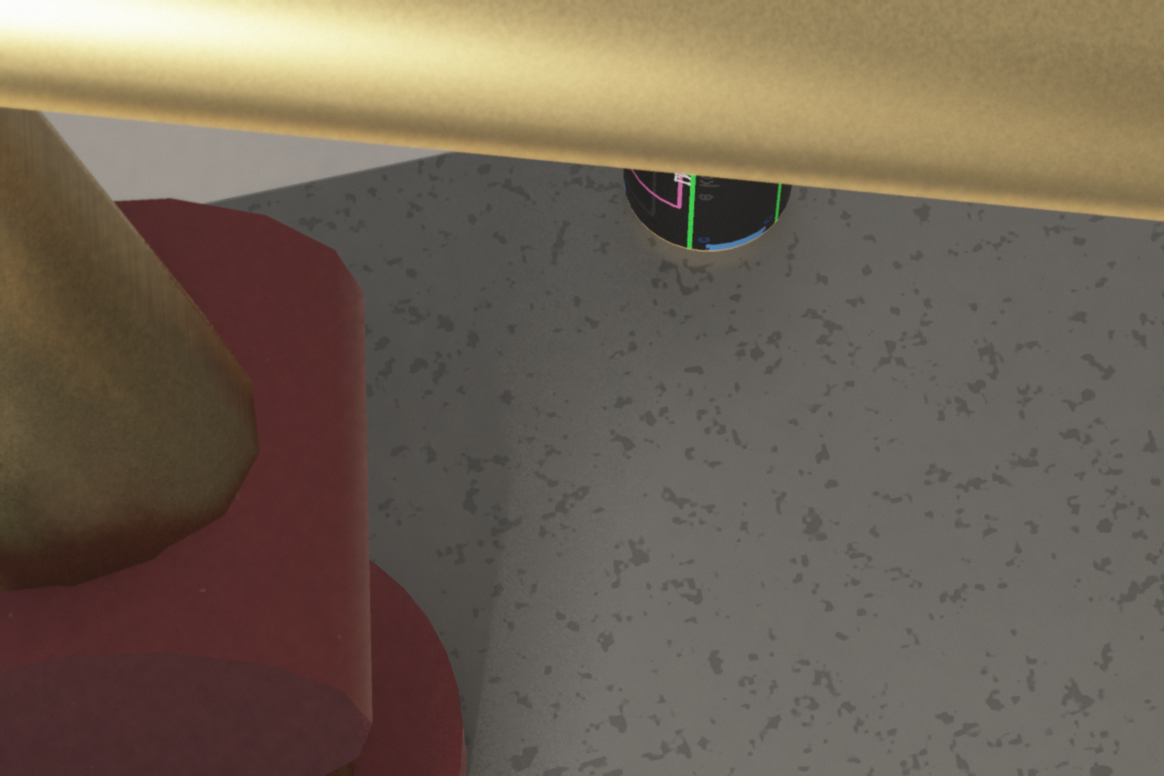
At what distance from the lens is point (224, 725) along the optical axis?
0.66m

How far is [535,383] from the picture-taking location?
905mm

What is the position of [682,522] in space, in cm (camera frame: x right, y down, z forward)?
(3.0, 4.0, 88.4)

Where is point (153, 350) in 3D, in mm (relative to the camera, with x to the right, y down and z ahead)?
(-86, -8, 594)

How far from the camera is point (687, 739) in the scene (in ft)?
2.80

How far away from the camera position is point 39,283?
548 mm

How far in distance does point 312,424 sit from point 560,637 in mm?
222

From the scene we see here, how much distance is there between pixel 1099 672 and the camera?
0.86m

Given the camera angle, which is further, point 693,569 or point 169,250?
point 693,569

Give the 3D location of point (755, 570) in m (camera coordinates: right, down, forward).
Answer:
(0.051, 0.054, 0.877)

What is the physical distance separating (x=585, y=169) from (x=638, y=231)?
2.8cm

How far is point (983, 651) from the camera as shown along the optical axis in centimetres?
86.5

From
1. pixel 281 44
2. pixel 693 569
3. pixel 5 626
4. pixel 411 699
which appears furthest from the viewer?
pixel 693 569

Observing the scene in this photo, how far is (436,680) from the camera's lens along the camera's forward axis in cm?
82.5

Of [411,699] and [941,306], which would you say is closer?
[411,699]

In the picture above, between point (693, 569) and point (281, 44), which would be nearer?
point (281, 44)

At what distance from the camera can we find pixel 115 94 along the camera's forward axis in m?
0.46

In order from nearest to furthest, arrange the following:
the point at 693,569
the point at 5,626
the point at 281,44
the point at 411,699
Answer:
the point at 281,44
the point at 5,626
the point at 411,699
the point at 693,569

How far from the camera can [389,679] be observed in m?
0.82

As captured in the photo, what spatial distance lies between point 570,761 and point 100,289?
1.051 ft

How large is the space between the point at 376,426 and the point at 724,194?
126 millimetres

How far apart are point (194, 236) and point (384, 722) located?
203mm

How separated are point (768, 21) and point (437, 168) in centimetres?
48.4
